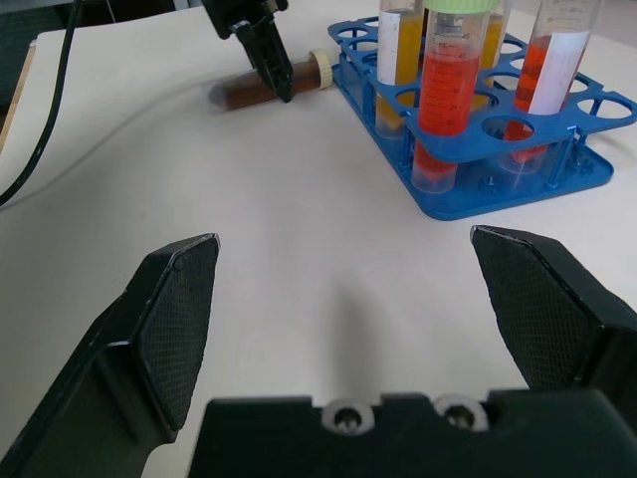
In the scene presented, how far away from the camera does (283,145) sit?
30.3 cm

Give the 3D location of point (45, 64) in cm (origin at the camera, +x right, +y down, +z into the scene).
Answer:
(-32.8, -21.3, 47.2)

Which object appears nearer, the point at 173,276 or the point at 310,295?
the point at 173,276

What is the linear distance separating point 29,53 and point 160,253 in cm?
59.7

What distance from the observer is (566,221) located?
0.732 ft

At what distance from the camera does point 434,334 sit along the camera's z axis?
0.176 meters

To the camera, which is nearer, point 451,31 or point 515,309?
point 515,309

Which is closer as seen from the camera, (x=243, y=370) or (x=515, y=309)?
(x=515, y=309)

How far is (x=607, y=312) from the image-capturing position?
0.203ft

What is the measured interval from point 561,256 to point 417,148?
6.67 inches

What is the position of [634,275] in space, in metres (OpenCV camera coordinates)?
(0.159, 0.018, 0.192)

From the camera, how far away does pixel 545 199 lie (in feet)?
0.780

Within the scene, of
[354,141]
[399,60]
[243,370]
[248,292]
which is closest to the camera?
[243,370]

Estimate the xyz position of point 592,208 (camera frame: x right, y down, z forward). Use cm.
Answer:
(16.5, -1.8, 22.9)

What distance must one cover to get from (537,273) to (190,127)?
0.316 m

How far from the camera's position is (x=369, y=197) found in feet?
0.825

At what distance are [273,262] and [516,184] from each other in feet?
0.512

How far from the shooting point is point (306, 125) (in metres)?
0.322

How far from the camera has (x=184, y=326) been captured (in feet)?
0.256

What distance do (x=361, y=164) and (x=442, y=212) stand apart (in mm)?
74

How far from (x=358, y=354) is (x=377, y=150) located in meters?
0.169

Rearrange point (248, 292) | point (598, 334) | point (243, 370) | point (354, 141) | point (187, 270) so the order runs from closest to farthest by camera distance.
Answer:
1. point (598, 334)
2. point (187, 270)
3. point (243, 370)
4. point (248, 292)
5. point (354, 141)

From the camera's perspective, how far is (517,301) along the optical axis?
3.24 inches
